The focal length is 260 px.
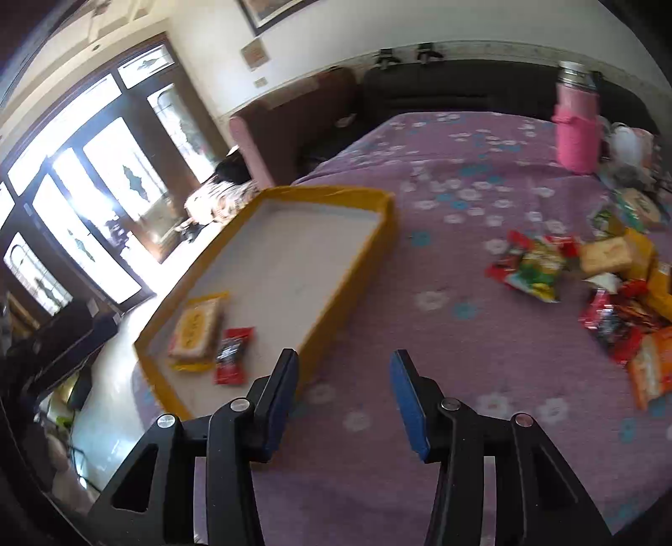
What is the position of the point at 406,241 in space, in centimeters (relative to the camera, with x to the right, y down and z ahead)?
(7.2, -5.4, 28.2)

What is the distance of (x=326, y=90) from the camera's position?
125.5 cm

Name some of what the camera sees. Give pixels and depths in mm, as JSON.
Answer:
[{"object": "tray", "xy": [378, 240], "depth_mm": 250}, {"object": "red packet", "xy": [232, 355], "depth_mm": 236}, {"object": "cracker packet", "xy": [195, 328], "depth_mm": 266}]

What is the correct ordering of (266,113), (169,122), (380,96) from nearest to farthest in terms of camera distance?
(266,113), (380,96), (169,122)

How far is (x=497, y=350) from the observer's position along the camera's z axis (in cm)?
17.5

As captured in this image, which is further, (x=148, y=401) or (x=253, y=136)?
(x=253, y=136)

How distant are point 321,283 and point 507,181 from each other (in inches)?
11.27

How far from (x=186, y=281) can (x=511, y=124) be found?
68.7 cm

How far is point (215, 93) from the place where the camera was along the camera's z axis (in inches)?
83.82

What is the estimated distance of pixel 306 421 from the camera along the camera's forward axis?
0.624 ft

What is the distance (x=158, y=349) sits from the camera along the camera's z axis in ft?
0.932

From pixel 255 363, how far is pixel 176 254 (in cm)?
290.3

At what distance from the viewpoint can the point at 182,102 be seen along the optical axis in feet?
6.638

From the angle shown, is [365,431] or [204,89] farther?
[204,89]

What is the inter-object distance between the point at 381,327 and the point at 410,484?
0.444 feet

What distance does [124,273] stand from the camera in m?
1.981

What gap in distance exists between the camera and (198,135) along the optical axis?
7.859ft

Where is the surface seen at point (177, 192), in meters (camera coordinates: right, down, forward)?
(-1.969, -1.139, 2.454)
